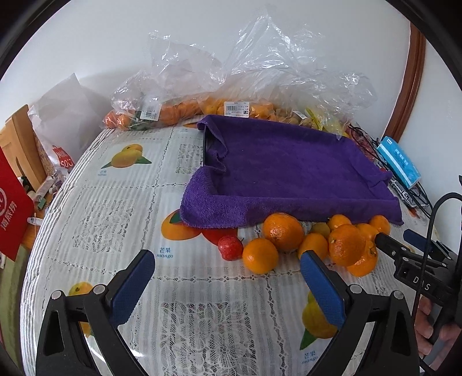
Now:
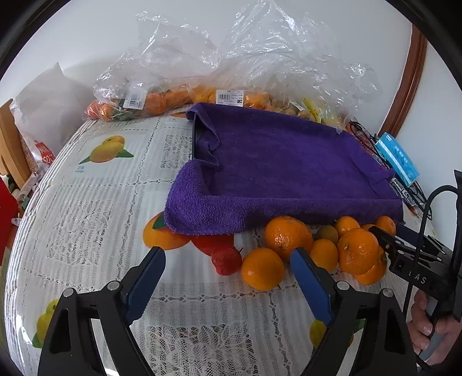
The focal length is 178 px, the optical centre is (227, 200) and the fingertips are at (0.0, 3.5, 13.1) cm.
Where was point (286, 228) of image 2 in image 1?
[280, 222]
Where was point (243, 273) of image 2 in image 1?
[244, 260]
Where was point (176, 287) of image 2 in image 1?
[188, 270]
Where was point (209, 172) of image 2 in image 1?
[218, 177]
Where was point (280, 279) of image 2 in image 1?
[275, 265]
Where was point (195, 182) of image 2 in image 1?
[205, 184]
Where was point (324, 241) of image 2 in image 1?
[316, 235]
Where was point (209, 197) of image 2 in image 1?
[217, 196]
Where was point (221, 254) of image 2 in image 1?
[226, 244]
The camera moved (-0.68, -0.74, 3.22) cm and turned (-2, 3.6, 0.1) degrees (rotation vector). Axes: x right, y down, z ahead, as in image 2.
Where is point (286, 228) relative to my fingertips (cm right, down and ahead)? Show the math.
In image 1: (280, 222)
Lens distortion: small
Without the rotation = (280, 222) rotated by (2, -3.6, -0.1) degrees = (268, 215)
Parallax in x = 268 - 286 = -18 px
Pixels from centre = 268 - 227 = 41 px
Depth = (focal length · move right - pixels from centre · move ahead) / parallax = (178 · (-0.68) - 41 · 3.22) / (-18) = (-121.04 - 132.02) / (-18) = -253.06 / (-18) = 14.1 cm
Right of the camera ≈ 4.9 cm
Down from the camera ≈ 2.3 cm
From the fingertips = (right, down, depth) - fingertips = (4.9, 2.3, 14.1) - (0.0, 3.5, 13.1) = (4.9, -1.2, 1.0) cm
Between the fingers? maybe
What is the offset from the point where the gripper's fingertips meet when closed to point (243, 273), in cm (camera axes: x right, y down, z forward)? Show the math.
In image 1: (244, 260)
Lens distortion: too large to triangulate
Estimated depth ≈ 12.2 cm
Right of the camera ≈ 1.1 cm
Down from the camera ≈ 5.3 cm
From the fingertips = (right, down, depth) - fingertips = (1.1, 5.3, 12.2) - (0.0, 3.5, 13.1) = (1.1, 1.8, -0.9) cm
Between the fingers? maybe
